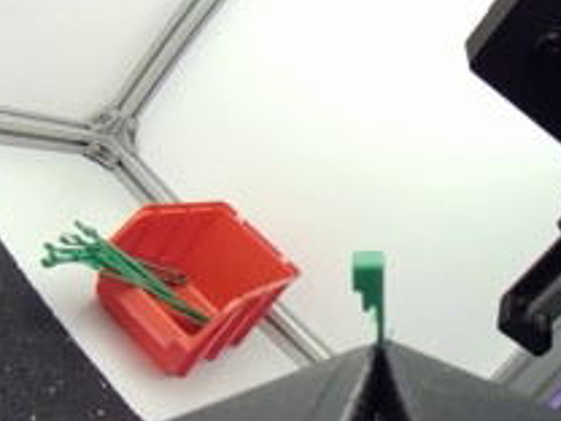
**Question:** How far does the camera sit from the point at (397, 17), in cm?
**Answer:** 83.3 cm.

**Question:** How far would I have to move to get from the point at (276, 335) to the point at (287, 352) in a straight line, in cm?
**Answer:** I'd say 3.0 cm.

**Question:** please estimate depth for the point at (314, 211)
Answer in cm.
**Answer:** Roughly 88.2 cm from the viewpoint.

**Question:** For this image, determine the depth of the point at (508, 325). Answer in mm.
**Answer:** 197 mm.

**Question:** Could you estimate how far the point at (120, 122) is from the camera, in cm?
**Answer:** Depth: 96.9 cm.

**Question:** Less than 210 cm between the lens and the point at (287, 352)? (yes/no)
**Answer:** yes

